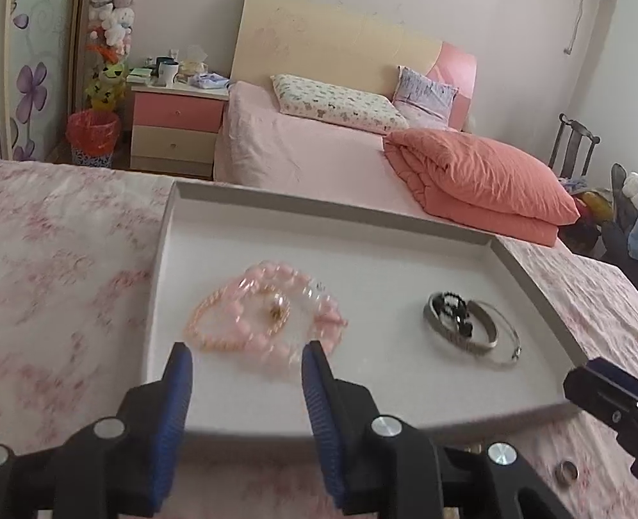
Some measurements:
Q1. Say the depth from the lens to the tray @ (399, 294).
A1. It's roughly 0.308 metres from the lens.

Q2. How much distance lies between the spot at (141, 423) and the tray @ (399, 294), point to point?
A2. Looks like 0.256 metres.

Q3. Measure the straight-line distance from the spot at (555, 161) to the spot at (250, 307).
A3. 2.775 metres

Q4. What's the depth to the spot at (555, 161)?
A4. Close to 2.313 metres.

